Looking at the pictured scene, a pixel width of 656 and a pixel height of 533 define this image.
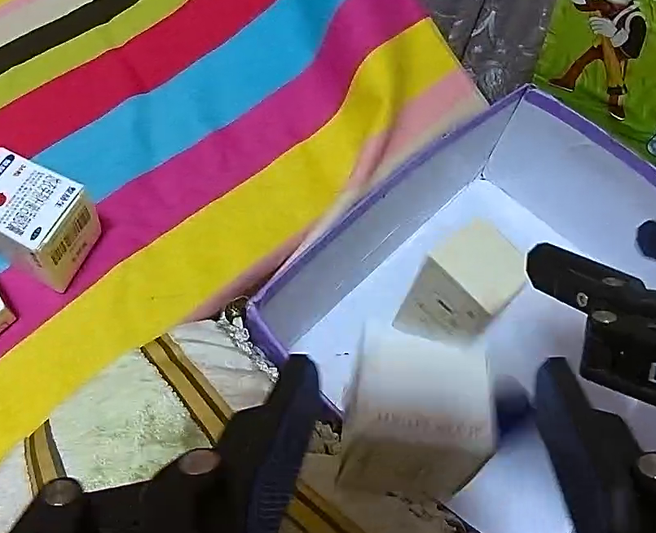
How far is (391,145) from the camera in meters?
0.291

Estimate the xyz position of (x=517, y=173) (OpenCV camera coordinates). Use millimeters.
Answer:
(170, -84, 425)

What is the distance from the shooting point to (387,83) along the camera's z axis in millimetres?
280

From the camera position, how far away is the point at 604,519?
63 millimetres

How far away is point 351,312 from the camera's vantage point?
36.1 cm

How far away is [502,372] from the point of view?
0.349m

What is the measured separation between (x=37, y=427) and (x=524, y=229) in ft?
1.326

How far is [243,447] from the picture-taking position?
0.287ft

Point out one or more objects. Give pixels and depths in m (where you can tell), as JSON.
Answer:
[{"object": "striped cloth", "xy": [124, 54], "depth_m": 0.328}, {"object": "white cube box", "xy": [421, 425]}, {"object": "red-and-white medicine box", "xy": [30, 217], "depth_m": 0.202}]

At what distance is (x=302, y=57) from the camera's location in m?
0.316

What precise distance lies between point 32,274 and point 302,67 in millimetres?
210

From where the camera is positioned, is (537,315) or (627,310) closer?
(627,310)

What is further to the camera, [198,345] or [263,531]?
[198,345]

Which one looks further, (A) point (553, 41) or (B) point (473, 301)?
(A) point (553, 41)

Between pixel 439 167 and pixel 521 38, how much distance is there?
823mm

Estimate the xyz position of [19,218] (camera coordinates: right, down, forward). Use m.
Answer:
(-0.144, -0.019, 0.201)

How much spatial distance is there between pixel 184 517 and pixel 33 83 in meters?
0.347

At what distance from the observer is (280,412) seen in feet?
0.320
